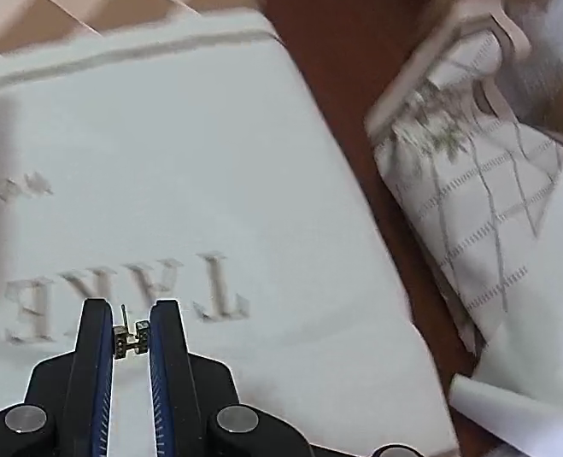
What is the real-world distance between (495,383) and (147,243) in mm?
427

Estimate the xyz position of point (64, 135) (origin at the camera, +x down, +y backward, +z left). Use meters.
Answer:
(-0.045, -0.238, 0.105)

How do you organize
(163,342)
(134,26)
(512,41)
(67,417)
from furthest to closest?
1. (512,41)
2. (134,26)
3. (163,342)
4. (67,417)

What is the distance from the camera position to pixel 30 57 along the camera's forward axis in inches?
10.27

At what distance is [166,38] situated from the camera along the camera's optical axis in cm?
27.3

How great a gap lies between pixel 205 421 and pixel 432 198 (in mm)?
491

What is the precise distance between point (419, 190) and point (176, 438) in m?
0.50

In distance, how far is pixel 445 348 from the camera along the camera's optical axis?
23.98 inches

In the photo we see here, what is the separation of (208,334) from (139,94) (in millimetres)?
128

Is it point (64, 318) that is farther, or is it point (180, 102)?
point (180, 102)

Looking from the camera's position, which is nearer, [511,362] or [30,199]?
[30,199]

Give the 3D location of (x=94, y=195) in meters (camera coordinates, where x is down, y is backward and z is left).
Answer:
(-0.015, -0.225, 0.083)

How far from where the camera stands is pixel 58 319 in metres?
0.20

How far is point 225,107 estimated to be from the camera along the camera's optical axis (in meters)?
0.25

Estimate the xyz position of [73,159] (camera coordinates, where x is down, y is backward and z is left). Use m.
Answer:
(-0.032, -0.232, 0.097)

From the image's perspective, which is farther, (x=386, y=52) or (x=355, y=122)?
(x=386, y=52)

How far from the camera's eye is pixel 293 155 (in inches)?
9.58

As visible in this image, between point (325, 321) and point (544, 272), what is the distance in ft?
1.27

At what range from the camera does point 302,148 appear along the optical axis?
24.5cm

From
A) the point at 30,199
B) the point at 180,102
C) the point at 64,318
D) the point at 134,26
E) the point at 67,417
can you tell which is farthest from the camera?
the point at 134,26

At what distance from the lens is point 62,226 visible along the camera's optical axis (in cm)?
21.6

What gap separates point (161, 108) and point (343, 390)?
0.16 metres

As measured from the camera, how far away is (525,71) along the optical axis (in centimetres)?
62.2
